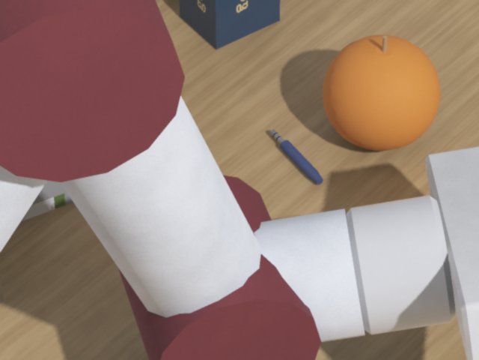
Between the plug at (x=298, y=158) and the spot at pixel (x=452, y=140), what's the distance?
~9.4 centimeters.

Estimate the distance from the camera to the spot at pixel (x=445, y=182).
~91.9 centimeters.

Need depth of the spot at pixel (x=446, y=140) from the camera.
~107.5 centimeters.

Check whether the distance from the camera to the spot at pixel (x=387, y=103) exceeds 170 centimeters. Yes or no?
No.

Estimate the camera's range to the plug at (x=298, y=158).
~105.5 centimeters.

How far is the spot at pixel (x=370, y=118) from where the picture was taken?
~103.0 centimeters.

closest to cam between the spot at pixel (x=452, y=140) and the spot at pixel (x=228, y=334)?
The spot at pixel (x=228, y=334).

